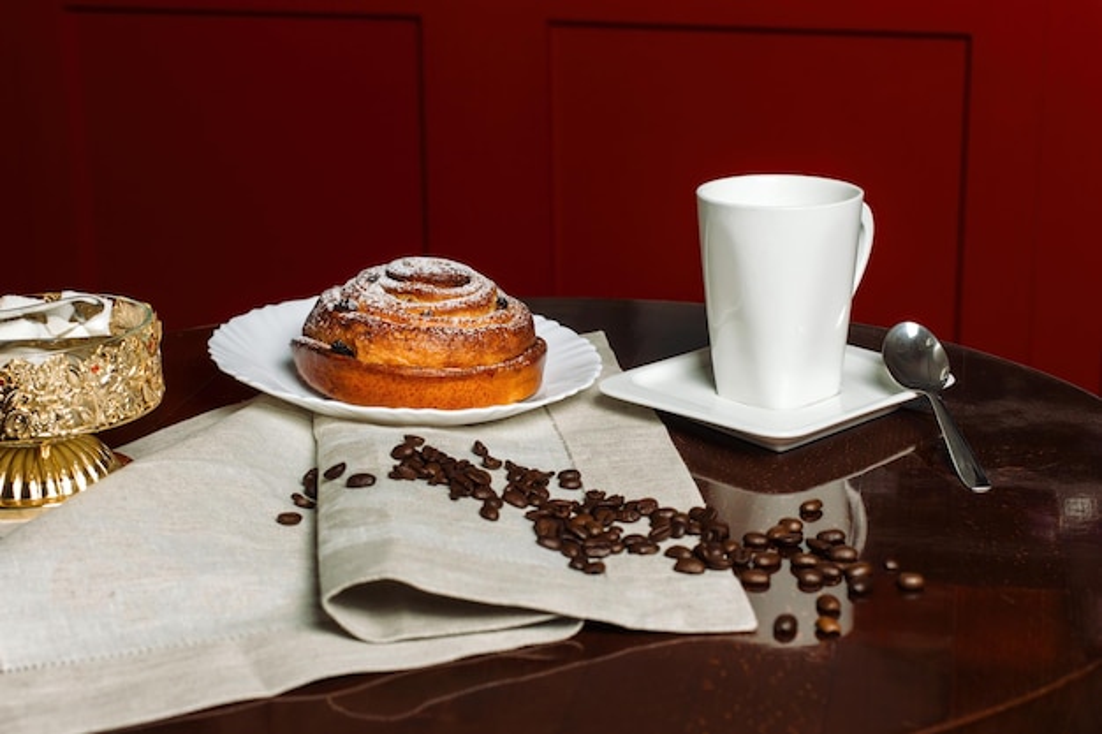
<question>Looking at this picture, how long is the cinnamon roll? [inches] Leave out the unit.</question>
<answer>4.6</answer>
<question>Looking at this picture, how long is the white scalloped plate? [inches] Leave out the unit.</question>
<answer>7.4</answer>
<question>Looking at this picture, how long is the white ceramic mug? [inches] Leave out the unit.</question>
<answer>4.3</answer>
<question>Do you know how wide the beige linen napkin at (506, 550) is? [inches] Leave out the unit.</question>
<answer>6.4</answer>
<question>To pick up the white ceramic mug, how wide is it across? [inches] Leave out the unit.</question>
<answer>2.8</answer>
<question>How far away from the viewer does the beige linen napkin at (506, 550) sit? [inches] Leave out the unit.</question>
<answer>35.6</answer>
